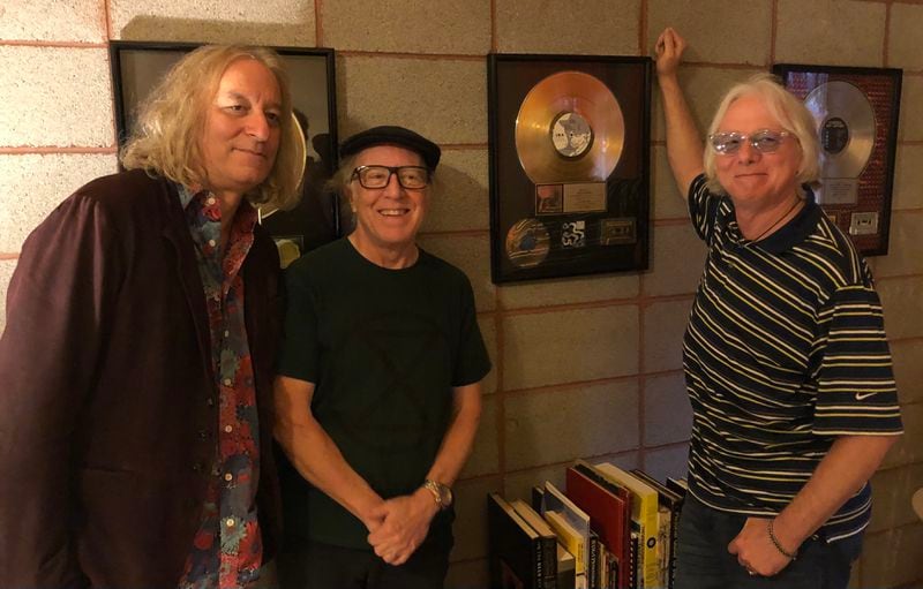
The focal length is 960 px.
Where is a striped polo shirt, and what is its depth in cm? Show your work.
Position in the image: (780, 362)
Opposite edges: (783, 507), (808, 193)
Span in the image = √((808 - 783)² + (507 - 193)²) = 315 px
Real span ≈ 60.9 cm
Depth = focal length × real span / span in the image = 960 × 60.9 / 315 = 185.6 cm
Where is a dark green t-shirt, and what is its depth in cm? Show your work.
Position in the image: (376, 375)
Opposite edges: (353, 545), (390, 271)
Span in the image = √((390 - 353)² + (545 - 271)²) = 276 px
Real span ≈ 55.6 cm
Depth = focal length × real span / span in the image = 960 × 55.6 / 276 = 193.4 cm
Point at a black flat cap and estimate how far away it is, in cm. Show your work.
Position in the image: (392, 140)
Opposite edges: (344, 141), (441, 150)
Span in the image = √((441 - 344)² + (150 - 141)²) = 97 px
Real span ≈ 19.4 cm
Depth = focal length × real span / span in the image = 960 × 19.4 / 97 = 192.0 cm
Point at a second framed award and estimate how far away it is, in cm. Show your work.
Position in the image: (569, 165)
Opposite edges: (564, 276), (571, 57)
Span in the image = √((571 - 564)² + (276 - 57)²) = 219 px
Real span ≈ 51.0 cm
Depth = focal length × real span / span in the image = 960 × 51.0 / 219 = 223.6 cm
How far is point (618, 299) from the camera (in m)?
2.350
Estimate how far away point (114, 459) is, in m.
1.590
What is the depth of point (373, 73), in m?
2.053
